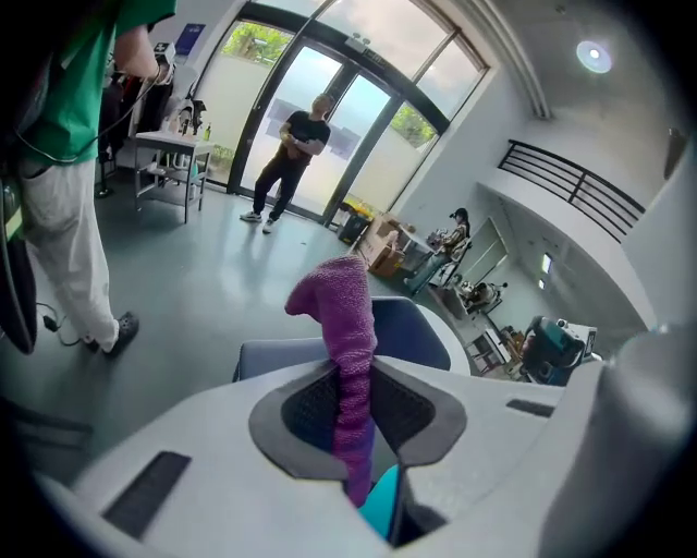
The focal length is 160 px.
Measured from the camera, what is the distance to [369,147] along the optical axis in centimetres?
203.8

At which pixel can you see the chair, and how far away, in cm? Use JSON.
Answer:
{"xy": [408, 328], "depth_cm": 49.4}

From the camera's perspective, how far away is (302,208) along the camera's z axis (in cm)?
246.5

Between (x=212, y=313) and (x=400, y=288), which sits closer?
(x=212, y=313)

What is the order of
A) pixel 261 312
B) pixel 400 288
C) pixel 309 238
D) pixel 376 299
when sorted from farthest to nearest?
pixel 400 288, pixel 309 238, pixel 261 312, pixel 376 299

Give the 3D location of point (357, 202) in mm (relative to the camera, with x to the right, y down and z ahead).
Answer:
(132, -1312, 2645)

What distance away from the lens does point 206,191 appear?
65.85 inches

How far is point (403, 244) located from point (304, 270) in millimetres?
1688

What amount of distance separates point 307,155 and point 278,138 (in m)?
0.91

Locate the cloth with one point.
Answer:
(346, 361)

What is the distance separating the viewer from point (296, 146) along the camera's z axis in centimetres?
123.3

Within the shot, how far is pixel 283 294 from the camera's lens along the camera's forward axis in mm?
1284

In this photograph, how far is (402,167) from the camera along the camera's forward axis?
2.40 metres

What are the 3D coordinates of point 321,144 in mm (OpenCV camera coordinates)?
(-266, -1272, 1284)

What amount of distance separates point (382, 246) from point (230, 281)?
1.82 metres

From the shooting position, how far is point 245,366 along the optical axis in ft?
1.49

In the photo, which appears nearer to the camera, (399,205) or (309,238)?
(309,238)

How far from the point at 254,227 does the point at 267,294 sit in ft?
3.35

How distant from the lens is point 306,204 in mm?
2479
